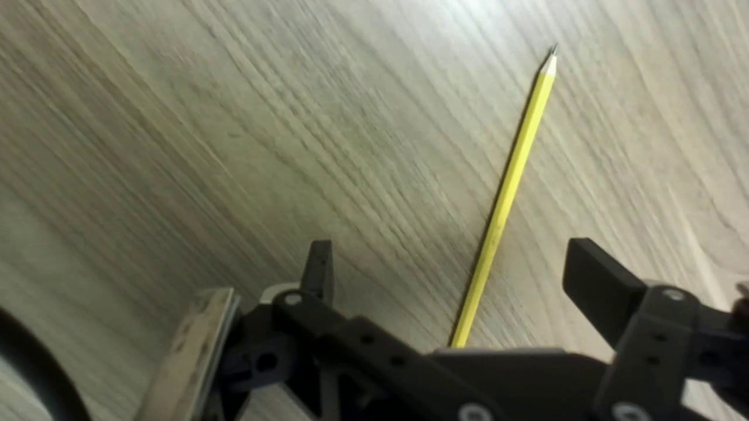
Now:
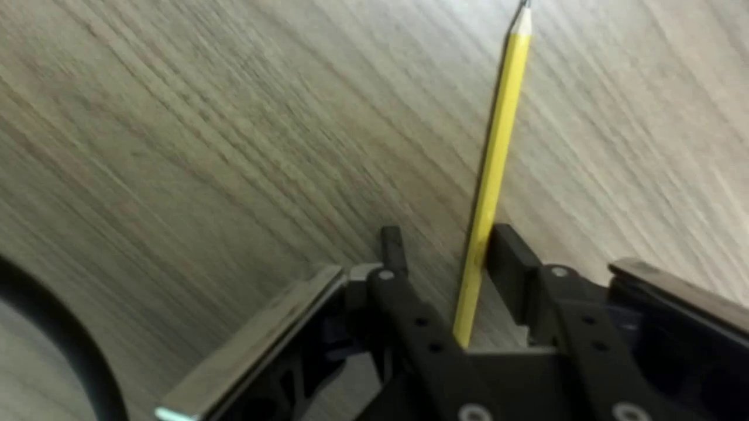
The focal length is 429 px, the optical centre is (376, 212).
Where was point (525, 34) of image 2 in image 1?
[551, 75]
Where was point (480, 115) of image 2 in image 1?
[508, 131]
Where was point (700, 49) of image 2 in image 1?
[668, 98]
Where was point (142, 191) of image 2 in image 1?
[232, 165]
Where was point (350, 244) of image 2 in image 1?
[395, 221]
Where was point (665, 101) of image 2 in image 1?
[640, 133]
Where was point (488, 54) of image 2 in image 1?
[520, 86]
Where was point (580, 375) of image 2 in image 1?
on the gripper
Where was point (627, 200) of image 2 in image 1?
[606, 203]
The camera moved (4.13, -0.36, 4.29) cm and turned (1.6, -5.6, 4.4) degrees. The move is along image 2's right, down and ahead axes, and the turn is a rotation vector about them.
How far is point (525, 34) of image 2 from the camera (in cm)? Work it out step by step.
Same point in image 1: (551, 75)
Lens distortion: small
Without the rotation = (551, 75) rotated by (-1.6, 5.6, -4.4) degrees = (589, 67)
Disparity in x = 589 - 525 = 64 px
Pixels from centre = 589 - 376 = 213 px
Depth = (focal length × move right - pixels from centre × move ahead) / disparity = (429 × 4.13 - 213 × 4.29) / 64 = (1771.77 - 913.77) / 64 = 858 / 64 = 13.4 cm
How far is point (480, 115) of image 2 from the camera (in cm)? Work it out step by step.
Same point in image 1: (508, 131)
Lens distortion: small
Without the rotation = (508, 131) rotated by (-1.6, 5.6, -4.4) degrees = (548, 129)
Disparity in x = 548 - 480 = 68 px
Pixels from centre = 548 - 376 = 172 px
Depth = (focal length × move right - pixels from centre × move ahead) / disparity = (429 × 4.13 - 172 × 4.29) / 68 = (1771.77 - 737.88) / 68 = 1033.89 / 68 = 15.2 cm
